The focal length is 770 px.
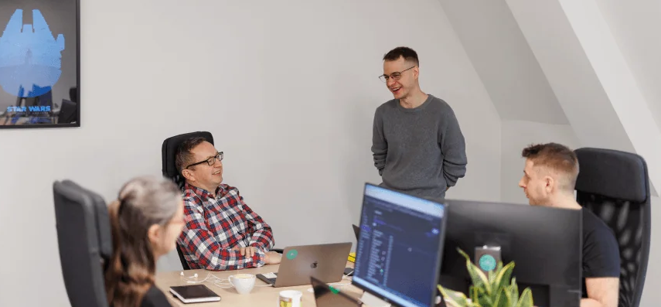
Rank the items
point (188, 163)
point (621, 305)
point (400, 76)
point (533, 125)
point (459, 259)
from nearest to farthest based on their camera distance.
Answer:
point (459, 259) < point (621, 305) < point (188, 163) < point (400, 76) < point (533, 125)

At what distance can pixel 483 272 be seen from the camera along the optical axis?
2.36 m

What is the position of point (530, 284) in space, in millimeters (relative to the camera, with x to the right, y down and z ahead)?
(610, 398, 2358)

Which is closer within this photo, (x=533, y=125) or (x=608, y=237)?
(x=608, y=237)

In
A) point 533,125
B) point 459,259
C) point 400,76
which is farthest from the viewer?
point 533,125

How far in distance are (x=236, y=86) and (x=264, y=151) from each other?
1.40 ft

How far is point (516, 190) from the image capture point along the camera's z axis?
16.9 feet

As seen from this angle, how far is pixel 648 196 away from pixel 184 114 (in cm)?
261

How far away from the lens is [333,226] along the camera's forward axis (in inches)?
195

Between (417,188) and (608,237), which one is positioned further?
(417,188)

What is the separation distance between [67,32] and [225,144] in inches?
42.8

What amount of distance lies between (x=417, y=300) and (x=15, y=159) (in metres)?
2.67

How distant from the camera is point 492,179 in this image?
17.6ft

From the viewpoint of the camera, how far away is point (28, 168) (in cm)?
411

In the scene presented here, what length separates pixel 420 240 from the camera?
2283 millimetres

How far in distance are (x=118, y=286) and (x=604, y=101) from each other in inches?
114

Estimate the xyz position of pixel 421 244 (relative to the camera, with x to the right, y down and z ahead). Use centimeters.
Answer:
(27, 27, 228)

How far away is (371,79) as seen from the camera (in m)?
4.92

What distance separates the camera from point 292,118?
4.74 meters

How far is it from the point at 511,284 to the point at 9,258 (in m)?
2.95

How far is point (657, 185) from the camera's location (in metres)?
4.08

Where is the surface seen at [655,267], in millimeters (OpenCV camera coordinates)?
(1736, 610, 4137)
